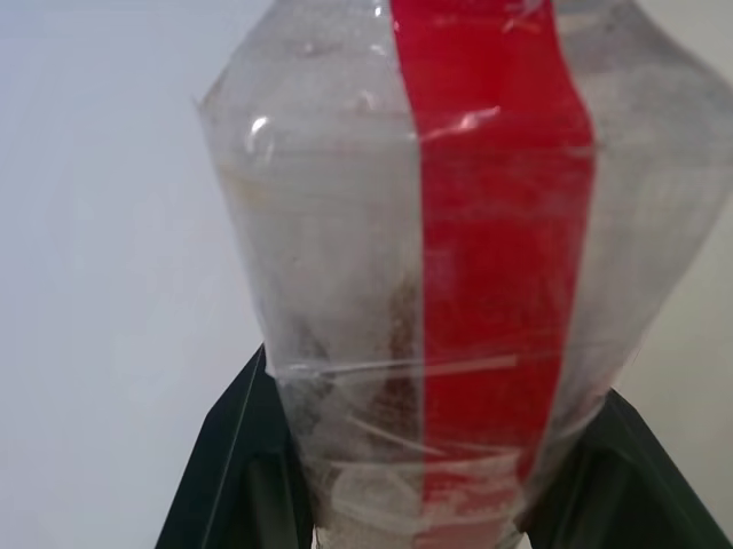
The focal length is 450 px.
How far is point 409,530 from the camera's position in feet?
0.219

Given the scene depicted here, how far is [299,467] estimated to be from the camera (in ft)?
0.209

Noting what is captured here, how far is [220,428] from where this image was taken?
0.066 meters

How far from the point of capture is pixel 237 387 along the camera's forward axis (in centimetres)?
7.3

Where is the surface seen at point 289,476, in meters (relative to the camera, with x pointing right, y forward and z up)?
(-0.011, 0.062, -0.028)

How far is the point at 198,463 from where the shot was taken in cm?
6.1

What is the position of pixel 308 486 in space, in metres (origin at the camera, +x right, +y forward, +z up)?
(-0.009, 0.066, -0.031)

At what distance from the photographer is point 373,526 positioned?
6.7cm

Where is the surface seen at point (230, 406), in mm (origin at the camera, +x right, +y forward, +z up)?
(-21, 70, -21)

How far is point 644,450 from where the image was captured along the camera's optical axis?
0.069 metres

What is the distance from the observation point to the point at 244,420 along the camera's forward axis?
2.57 inches

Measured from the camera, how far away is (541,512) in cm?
6.9
